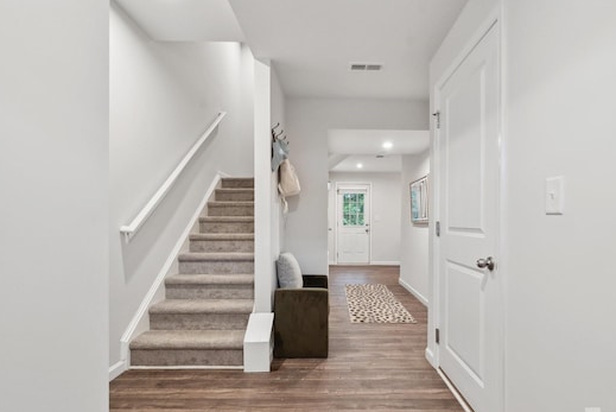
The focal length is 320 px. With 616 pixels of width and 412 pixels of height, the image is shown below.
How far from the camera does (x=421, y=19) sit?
2115mm

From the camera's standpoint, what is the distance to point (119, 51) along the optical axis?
2.42 meters

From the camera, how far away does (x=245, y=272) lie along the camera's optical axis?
10.0 ft

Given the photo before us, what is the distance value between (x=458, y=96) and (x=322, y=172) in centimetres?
174

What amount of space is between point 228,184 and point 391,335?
2.85 metres

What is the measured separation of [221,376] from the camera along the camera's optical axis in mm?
2262

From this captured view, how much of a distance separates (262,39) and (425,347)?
280cm

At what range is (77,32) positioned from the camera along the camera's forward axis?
86 centimetres

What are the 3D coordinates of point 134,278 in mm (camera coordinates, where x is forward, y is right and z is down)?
(2527, -1312, 559)

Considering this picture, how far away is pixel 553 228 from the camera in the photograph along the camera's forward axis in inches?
44.0

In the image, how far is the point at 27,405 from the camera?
70cm

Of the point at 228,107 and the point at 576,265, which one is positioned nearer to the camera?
the point at 576,265

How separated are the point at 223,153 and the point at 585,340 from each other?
14.5ft

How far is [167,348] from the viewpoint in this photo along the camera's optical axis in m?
2.39

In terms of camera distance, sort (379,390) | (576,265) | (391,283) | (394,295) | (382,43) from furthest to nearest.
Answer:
1. (391,283)
2. (394,295)
3. (382,43)
4. (379,390)
5. (576,265)

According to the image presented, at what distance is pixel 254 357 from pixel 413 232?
3.44 meters

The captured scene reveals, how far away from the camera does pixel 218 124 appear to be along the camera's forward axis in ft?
14.4

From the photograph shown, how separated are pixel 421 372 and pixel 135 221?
7.81 ft

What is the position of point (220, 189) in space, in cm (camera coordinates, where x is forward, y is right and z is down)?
(424, -111, -20)

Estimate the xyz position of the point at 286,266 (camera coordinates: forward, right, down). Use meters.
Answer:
(2.74, -0.17, 0.52)

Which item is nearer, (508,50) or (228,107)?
(508,50)

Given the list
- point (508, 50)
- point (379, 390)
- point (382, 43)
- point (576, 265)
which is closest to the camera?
point (576, 265)

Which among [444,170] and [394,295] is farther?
[394,295]
